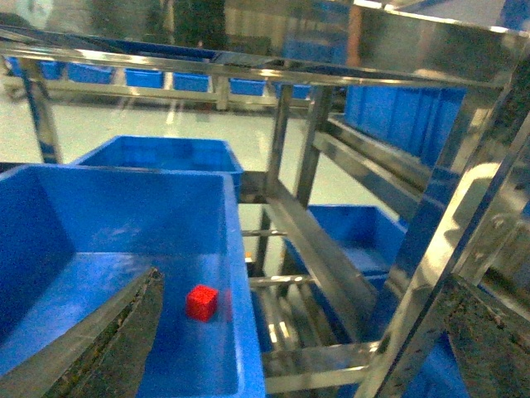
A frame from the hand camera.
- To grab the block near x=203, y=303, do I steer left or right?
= left
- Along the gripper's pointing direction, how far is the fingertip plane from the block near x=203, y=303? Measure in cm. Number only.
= 26.4
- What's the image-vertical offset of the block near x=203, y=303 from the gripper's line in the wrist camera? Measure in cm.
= 28.5 down
